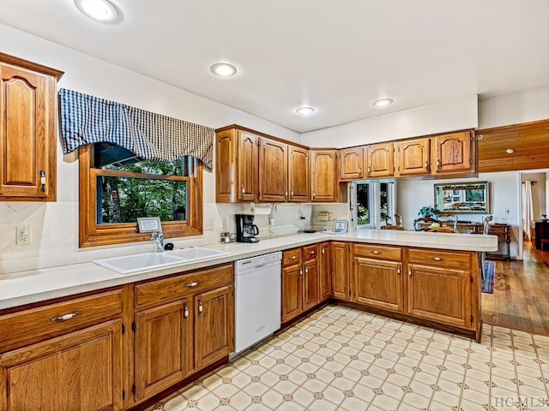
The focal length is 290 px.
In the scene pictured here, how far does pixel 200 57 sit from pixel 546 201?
1137 cm

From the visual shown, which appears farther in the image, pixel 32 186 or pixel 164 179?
pixel 164 179

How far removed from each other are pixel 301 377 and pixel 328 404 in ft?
1.09

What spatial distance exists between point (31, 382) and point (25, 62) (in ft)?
5.47

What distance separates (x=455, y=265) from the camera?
2.76 m

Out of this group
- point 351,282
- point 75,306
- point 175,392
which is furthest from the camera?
point 351,282

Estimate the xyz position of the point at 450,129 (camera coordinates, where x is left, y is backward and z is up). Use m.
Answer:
(-1.89, -3.07, 0.81)

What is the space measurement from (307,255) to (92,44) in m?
2.65

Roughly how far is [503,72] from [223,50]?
234cm

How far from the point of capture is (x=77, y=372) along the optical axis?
1515 millimetres

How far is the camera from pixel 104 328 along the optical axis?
161 cm

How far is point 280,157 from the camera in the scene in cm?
343

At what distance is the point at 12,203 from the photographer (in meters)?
1.80

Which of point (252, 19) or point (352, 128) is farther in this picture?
point (352, 128)

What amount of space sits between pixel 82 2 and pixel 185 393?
2502 mm

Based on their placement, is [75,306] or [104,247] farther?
[104,247]

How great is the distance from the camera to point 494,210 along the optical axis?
6914mm

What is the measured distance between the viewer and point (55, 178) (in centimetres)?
172

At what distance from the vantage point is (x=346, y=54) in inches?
84.9

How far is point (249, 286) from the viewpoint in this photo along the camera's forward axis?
2461 mm

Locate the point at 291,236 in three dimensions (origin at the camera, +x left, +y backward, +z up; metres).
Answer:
(-0.21, -3.62, -0.39)

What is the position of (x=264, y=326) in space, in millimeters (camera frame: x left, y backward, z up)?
(89, -2602, -1100)

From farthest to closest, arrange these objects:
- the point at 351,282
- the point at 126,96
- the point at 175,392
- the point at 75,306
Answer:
the point at 351,282
the point at 126,96
the point at 175,392
the point at 75,306
